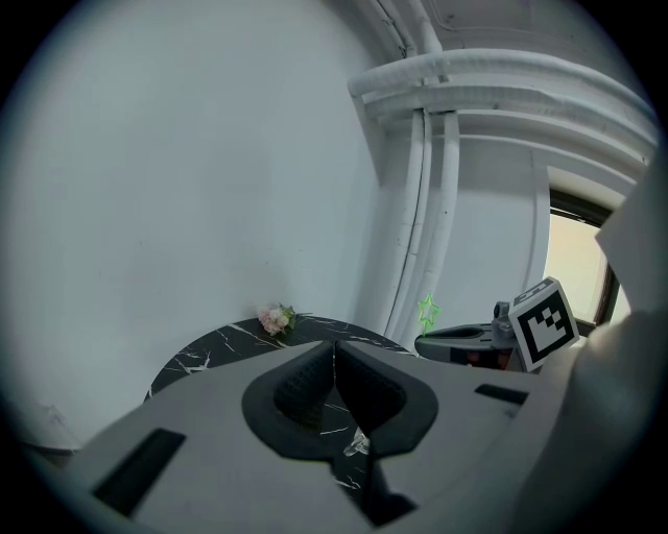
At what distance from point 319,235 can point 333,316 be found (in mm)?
586

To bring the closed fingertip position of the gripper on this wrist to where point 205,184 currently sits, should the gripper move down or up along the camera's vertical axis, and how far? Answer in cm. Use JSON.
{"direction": "up", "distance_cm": 30.6}

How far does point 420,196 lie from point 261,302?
3.205ft

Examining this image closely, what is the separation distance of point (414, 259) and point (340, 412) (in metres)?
0.79

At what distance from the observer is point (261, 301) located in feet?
2.06

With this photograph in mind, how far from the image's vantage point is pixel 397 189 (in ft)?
3.59

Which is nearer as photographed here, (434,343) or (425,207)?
(434,343)

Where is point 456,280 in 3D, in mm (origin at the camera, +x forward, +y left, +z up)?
(869, -787, -91)

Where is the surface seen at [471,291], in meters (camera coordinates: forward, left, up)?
(0.815, -0.870, -0.163)

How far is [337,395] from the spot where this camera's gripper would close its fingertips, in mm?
368

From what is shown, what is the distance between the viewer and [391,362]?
0.230ft

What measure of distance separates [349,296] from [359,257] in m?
0.31

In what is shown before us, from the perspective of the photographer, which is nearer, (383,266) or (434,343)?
(434,343)

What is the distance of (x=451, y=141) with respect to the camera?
637 mm

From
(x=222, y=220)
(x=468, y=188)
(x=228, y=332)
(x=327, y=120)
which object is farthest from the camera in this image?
(x=468, y=188)

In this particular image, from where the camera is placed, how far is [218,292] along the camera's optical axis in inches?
19.08

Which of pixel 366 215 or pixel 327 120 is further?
pixel 366 215

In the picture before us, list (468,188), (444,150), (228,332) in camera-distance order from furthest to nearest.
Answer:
(468,188), (444,150), (228,332)

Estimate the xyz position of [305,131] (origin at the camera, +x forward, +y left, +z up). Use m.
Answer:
(0.573, 0.130, 0.599)

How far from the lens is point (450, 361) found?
0.15m

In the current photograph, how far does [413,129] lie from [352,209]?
0.69 metres

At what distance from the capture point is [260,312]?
60.9cm

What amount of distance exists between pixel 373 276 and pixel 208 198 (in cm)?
110.9

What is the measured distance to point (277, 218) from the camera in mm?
600

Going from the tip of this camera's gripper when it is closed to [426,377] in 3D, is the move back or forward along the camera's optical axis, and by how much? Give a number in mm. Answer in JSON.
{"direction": "back", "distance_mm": 56}

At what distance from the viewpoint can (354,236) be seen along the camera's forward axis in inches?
40.90

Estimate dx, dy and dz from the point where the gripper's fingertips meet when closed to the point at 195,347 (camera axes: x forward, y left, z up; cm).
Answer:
(25.3, 43.9, -20.1)
